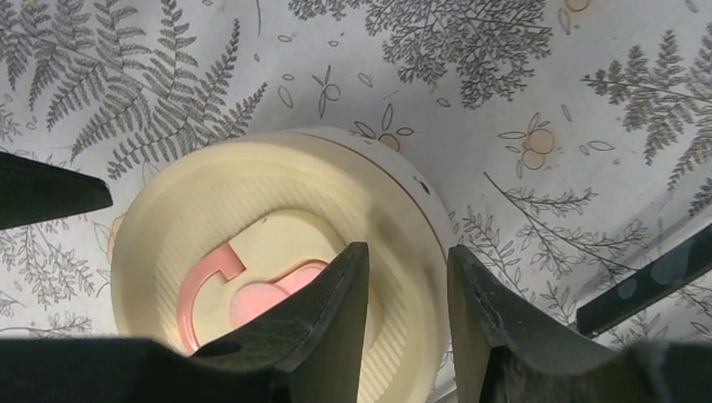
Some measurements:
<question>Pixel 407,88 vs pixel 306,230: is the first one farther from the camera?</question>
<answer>yes</answer>
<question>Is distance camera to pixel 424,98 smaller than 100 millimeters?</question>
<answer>no</answer>
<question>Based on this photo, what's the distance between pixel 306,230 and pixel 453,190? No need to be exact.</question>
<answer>74 millimeters</answer>
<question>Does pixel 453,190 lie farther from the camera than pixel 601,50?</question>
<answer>yes</answer>
